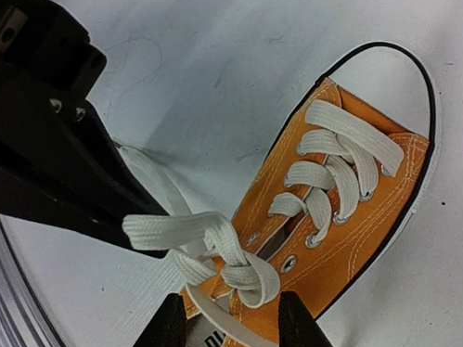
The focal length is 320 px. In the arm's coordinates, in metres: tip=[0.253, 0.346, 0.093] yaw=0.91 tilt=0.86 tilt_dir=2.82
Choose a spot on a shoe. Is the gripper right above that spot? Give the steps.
Shoe: pixel (339, 185)
Going straight down, the gripper lands at: (256, 295)
Offset right in the image ~ 0.032 m
Offset up in the image ~ 0.044 m
Image right, in the arm's axes = (cos(yaw), sin(yaw)) = (cos(0.91), sin(0.91)) = (0.614, 0.790)
Image up, in the arm's axes = (-sin(yaw), cos(yaw)) = (-0.790, 0.614)
Move = offset right * image right + offset up * image up = 0.032 * (0.614, 0.790) + 0.044 * (-0.790, 0.614) = (-0.015, 0.052) m
Target = tip + move = (0.253, 0.346) + (-0.015, 0.052) = (0.238, 0.398) m
Distance to move = sqrt((-0.015)**2 + 0.052**2) = 0.054 m
Lined up (within 0.02 m)? 0.054 >= 0.02, so no
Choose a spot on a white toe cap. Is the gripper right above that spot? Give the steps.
White toe cap: pixel (380, 75)
Going straight down, the gripper lands at: (256, 295)
Offset right in the image ~ 0.061 m
Offset up in the image ~ 0.099 m
Image right, in the arm's axes = (cos(yaw), sin(yaw)) = (cos(0.91), sin(0.91)) = (0.614, 0.790)
Image up, in the arm's axes = (-sin(yaw), cos(yaw)) = (-0.790, 0.614)
Move = offset right * image right + offset up * image up = 0.061 * (0.614, 0.790) + 0.099 * (-0.790, 0.614) = (-0.041, 0.109) m
Target = tip + move = (0.253, 0.346) + (-0.041, 0.109) = (0.212, 0.455) m
Distance to move = sqrt((-0.041)**2 + 0.109**2) = 0.116 m
Lined up (within 0.02 m)? 0.116 >= 0.02, so no
